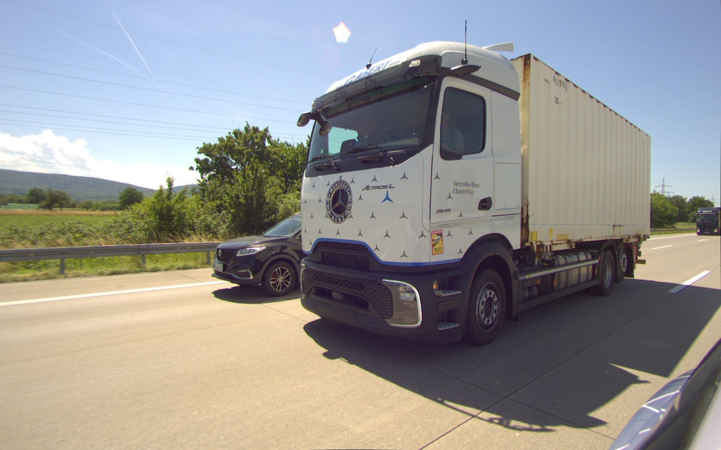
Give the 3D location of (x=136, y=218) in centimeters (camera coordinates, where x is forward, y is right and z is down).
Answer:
(2133, -1256, -15)

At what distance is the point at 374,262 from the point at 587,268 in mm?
4449

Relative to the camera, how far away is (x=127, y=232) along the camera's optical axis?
744 inches

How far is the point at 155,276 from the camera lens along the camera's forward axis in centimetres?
987

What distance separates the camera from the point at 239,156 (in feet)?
92.3

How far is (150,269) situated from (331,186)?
26.6 feet

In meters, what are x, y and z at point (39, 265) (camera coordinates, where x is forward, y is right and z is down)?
(11.99, -10.17, 1.39)

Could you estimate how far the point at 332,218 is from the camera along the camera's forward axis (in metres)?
5.54

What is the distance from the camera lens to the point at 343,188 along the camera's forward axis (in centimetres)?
534

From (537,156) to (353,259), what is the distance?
302 centimetres

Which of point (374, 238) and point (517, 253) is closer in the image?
point (374, 238)

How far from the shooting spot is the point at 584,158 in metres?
6.59

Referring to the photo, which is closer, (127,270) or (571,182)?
(571,182)

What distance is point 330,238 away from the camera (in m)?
5.64

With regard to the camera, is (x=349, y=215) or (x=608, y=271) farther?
(x=608, y=271)

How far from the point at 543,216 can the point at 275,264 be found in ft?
16.0

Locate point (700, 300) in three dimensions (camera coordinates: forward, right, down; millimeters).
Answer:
(7064, 6526, 1455)

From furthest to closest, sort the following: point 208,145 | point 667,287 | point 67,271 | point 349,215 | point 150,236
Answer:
point 208,145 → point 150,236 → point 67,271 → point 667,287 → point 349,215

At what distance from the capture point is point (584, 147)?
6599 mm

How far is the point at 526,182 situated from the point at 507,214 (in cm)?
65

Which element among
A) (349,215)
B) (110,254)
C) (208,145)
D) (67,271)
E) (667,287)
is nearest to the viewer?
(349,215)

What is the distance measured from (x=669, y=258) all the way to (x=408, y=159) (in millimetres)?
16193

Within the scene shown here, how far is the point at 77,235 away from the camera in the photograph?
55.2ft
